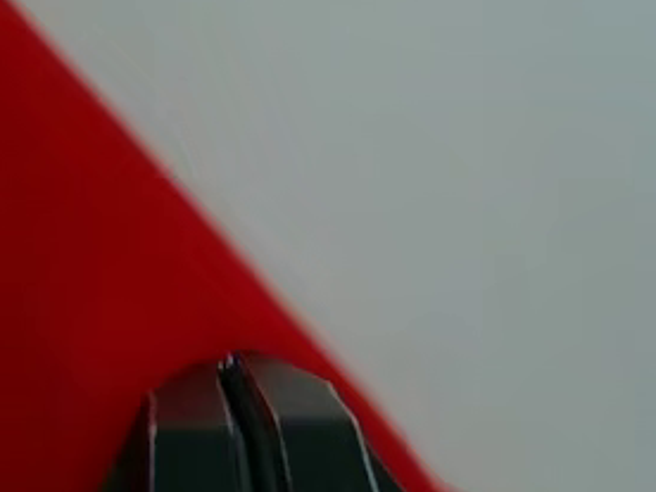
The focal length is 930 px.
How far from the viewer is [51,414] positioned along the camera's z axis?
91 mm

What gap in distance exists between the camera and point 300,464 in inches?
2.63

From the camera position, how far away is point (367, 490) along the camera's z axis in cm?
6.6

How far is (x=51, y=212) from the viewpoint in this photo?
0.101 m

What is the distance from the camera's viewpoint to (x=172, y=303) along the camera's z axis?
10.0cm

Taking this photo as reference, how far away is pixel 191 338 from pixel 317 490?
3.7 centimetres

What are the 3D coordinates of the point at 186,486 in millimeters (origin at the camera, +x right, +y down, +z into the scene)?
(-10, 17, 66)

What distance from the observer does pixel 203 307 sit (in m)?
0.101

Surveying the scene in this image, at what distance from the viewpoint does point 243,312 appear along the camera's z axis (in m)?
0.105

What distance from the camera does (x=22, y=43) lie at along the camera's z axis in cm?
11.2

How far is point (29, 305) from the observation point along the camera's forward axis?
0.313 ft

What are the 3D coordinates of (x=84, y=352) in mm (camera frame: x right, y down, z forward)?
(-25, 11, 95)

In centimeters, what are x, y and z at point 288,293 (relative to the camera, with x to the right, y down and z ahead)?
(-0.5, 0.6, 10.9)
